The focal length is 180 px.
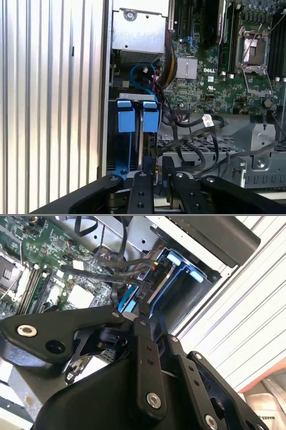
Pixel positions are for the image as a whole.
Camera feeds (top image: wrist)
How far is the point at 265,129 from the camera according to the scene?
12.49 inches

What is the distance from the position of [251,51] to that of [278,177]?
0.265 m

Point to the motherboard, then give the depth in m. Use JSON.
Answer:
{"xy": [214, 76], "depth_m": 0.379}

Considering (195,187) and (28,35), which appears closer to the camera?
(195,187)

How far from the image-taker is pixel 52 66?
34.9cm

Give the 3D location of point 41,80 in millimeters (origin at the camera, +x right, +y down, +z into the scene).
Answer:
(-201, -56, 347)

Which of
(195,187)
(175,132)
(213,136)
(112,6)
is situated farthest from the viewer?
(213,136)

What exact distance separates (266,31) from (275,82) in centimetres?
11.6

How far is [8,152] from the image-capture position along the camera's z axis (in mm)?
345

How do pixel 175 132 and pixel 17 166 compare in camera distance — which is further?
pixel 17 166

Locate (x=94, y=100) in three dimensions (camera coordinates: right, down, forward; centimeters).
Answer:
(-10.2, -1.7, 37.0)

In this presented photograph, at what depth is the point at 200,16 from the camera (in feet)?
1.188

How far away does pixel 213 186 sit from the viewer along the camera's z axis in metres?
0.103

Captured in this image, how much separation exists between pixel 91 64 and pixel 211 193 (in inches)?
13.03

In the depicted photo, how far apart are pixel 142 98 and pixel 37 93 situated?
0.243 metres

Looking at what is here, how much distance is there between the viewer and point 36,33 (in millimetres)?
338

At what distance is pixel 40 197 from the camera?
1.198ft

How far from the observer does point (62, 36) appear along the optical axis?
34.8 cm
